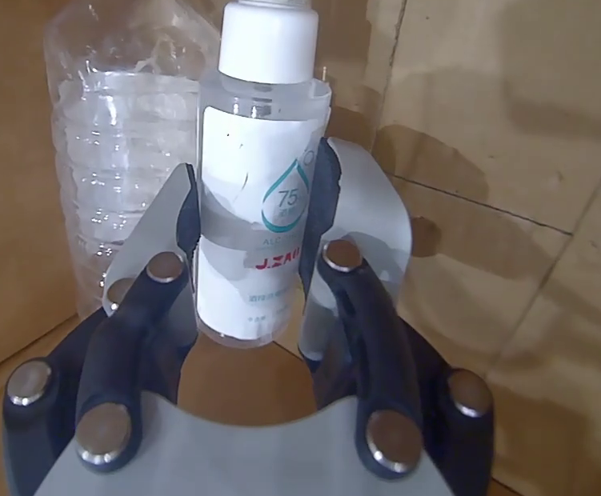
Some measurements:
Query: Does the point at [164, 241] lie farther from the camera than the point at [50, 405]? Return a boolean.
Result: True
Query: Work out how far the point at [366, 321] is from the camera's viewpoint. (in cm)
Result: 7.8
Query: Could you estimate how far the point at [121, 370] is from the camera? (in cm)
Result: 7.0
